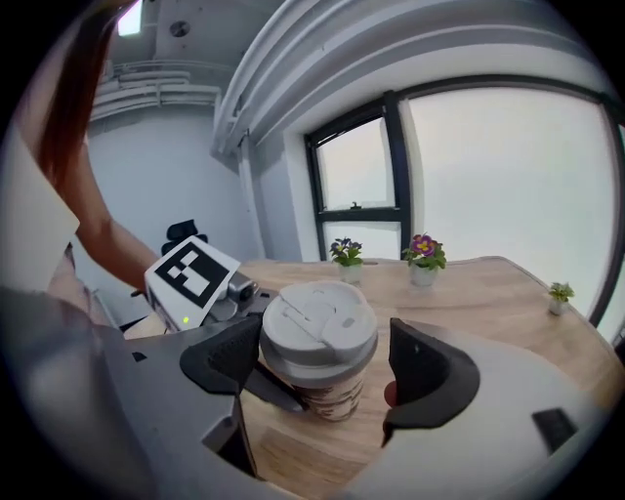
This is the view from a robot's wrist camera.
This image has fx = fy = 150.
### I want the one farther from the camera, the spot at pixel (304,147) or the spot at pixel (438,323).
the spot at pixel (304,147)

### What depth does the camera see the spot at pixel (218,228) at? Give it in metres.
approximately 1.76 meters

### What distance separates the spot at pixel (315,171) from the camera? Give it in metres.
approximately 1.40 meters

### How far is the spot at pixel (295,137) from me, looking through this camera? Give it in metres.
approximately 1.25 meters

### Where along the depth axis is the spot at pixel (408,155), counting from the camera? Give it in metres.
approximately 0.79 meters

